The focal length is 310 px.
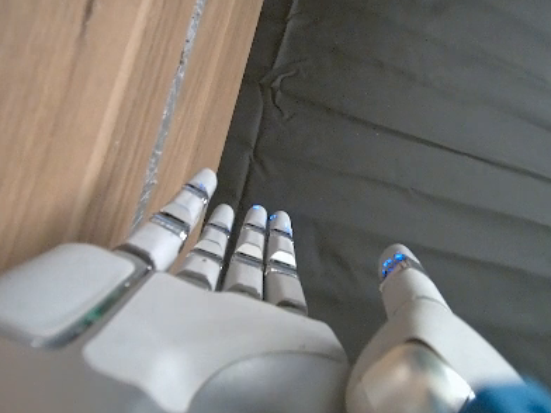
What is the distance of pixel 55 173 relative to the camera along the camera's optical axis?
0.16m

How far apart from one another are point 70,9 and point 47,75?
0.03m

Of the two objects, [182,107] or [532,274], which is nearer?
[182,107]

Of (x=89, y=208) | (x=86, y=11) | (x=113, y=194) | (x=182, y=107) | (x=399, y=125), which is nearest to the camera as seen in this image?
(x=86, y=11)

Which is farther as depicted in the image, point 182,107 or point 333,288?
point 333,288

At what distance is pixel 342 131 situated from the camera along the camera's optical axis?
547mm

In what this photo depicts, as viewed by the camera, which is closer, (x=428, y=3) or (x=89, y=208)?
(x=89, y=208)

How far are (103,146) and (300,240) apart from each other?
0.37m

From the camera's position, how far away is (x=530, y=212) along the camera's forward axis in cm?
54.1

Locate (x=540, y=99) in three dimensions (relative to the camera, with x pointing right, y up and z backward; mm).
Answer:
(497, 185, -569)

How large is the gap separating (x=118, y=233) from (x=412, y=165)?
1.571ft

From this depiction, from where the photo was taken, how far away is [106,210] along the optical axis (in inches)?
8.29

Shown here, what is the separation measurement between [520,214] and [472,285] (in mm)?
152

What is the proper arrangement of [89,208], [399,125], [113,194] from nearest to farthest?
1. [89,208]
2. [113,194]
3. [399,125]

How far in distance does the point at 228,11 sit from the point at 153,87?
193mm

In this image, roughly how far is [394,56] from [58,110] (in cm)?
56.6

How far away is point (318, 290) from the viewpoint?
510mm

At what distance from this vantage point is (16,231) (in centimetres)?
14.0

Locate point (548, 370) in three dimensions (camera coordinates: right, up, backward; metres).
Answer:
(0.470, -0.260, -0.506)

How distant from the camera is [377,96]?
558 mm

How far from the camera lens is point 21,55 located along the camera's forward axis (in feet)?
0.41

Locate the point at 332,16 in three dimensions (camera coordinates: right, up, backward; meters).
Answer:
(0.105, 0.317, -0.575)

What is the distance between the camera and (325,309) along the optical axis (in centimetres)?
50.6
